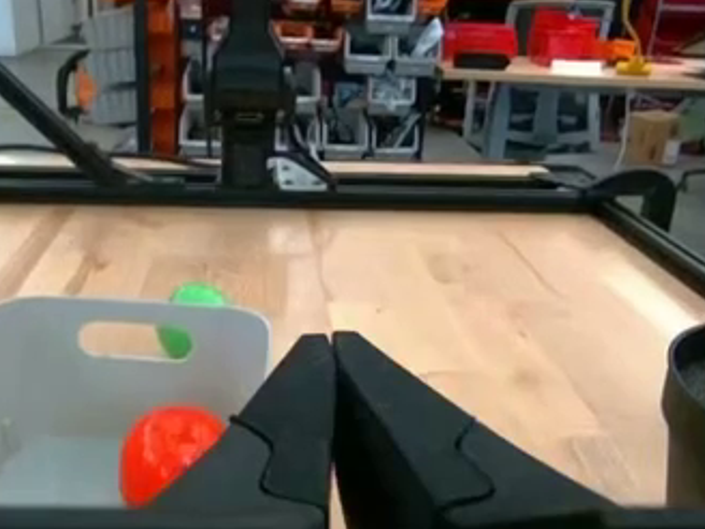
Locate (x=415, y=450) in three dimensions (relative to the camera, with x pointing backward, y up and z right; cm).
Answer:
(-6.9, -1.8, 0.6)

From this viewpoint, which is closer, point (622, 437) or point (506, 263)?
point (622, 437)

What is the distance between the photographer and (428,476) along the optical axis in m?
0.07

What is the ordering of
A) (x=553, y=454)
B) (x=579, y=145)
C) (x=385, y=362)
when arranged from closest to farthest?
(x=385, y=362) → (x=553, y=454) → (x=579, y=145)

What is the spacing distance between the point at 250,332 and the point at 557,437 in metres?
0.18

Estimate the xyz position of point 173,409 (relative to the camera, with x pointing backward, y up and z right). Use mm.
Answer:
(-308, -65, -81)

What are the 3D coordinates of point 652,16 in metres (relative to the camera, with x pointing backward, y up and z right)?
(-3.760, 1.280, 1.523)

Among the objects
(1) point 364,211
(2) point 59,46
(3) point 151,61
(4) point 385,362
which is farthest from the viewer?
(2) point 59,46

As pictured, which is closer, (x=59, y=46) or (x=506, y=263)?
(x=506, y=263)

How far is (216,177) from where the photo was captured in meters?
0.73

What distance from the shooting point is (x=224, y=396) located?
0.34m

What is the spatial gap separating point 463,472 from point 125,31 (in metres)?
2.64

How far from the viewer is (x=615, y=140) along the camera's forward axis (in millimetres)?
3334

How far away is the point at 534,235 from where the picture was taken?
0.68 metres

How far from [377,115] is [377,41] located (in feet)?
0.72

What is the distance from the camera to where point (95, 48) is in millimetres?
2537

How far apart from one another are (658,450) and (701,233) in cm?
286.1

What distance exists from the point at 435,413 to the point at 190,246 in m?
0.54

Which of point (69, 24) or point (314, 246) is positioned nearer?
point (314, 246)

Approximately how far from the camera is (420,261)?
606 millimetres

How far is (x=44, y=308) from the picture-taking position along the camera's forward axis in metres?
0.32

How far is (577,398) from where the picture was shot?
430 millimetres

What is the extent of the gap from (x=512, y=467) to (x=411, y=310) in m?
0.45
